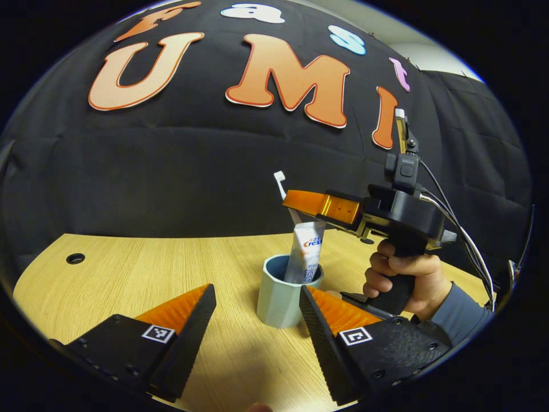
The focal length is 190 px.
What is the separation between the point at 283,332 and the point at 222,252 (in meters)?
0.277

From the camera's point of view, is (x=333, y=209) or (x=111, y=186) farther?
(x=111, y=186)

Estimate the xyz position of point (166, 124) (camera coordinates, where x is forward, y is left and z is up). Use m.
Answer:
(0.328, 0.242, 0.218)

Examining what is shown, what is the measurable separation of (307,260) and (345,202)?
9.3cm

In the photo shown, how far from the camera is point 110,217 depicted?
345 millimetres

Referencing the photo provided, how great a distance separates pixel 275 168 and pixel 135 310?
1.566 ft

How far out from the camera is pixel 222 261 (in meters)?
0.388

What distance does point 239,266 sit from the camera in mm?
379

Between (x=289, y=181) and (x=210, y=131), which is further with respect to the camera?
(x=289, y=181)

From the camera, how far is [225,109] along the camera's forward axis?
14.49 inches

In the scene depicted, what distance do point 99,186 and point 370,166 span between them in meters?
0.883

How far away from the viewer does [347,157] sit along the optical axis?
1.844 feet

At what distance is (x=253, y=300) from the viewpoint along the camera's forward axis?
27.7cm

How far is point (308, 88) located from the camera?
1.355ft

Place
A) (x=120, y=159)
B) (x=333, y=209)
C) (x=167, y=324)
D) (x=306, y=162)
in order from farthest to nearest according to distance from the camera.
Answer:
(x=306, y=162), (x=120, y=159), (x=333, y=209), (x=167, y=324)

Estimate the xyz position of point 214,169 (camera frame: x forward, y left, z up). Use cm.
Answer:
(42.0, 14.4, 10.2)

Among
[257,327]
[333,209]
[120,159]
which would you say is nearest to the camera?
[333,209]

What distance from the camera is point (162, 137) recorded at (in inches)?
13.29

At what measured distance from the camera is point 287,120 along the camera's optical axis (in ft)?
1.436

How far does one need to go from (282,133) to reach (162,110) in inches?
12.20

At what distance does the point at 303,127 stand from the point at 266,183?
0.683 feet

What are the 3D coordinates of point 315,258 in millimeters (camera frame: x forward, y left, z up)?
(207, -51, -71)

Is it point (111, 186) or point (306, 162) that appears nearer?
point (111, 186)
